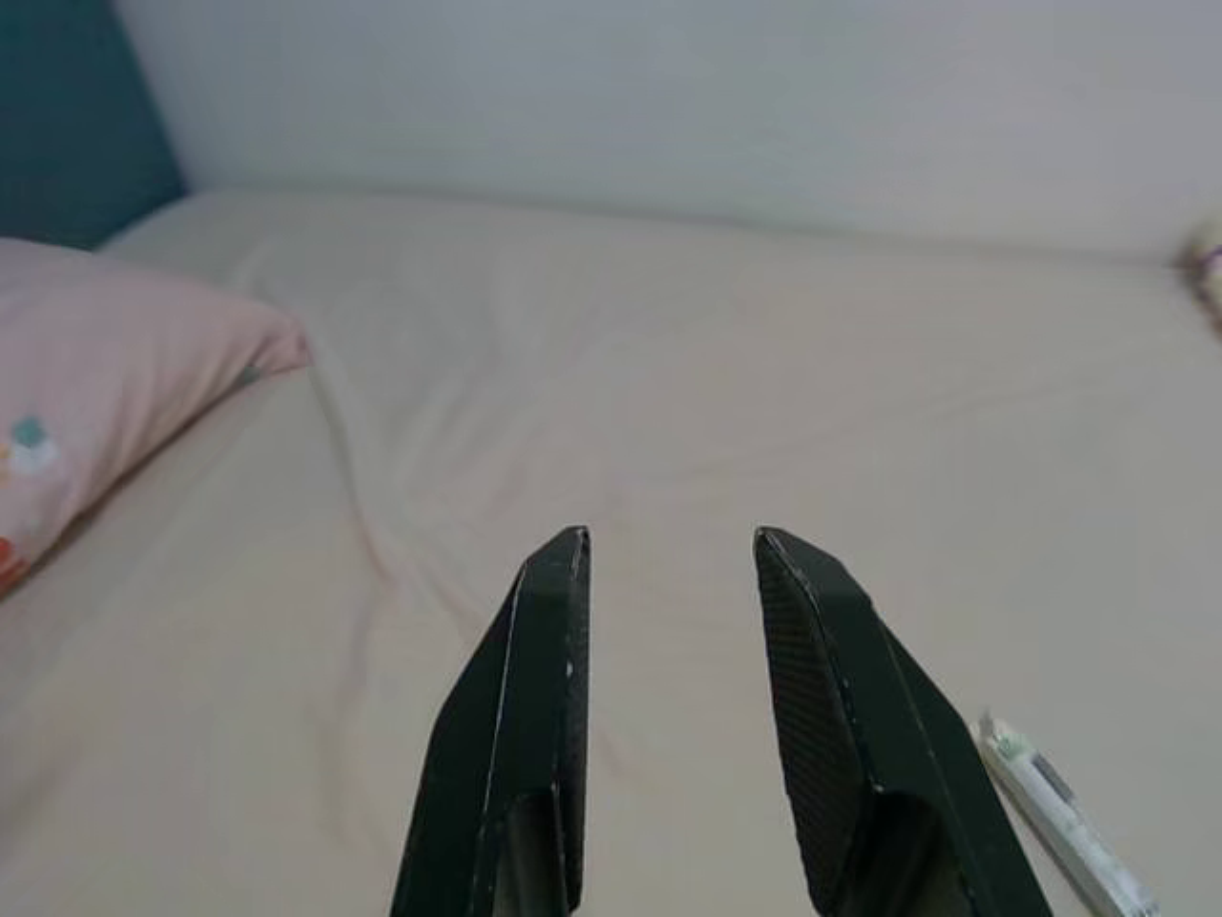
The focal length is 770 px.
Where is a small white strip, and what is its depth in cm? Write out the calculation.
Location: (1051, 814)
Edge pixels: (1039, 839), (1079, 809)
Apparent size = sqrt((1079 - 1039)^2 + (839 - 809)^2) = 50 px
Real size: about 2.4 cm
Distance from the camera = focal length * real size / apparent size = 770 * 2.4 / 50 = 37.0 cm
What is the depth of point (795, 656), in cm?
9.0
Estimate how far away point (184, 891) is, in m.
0.385
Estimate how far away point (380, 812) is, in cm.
40.5
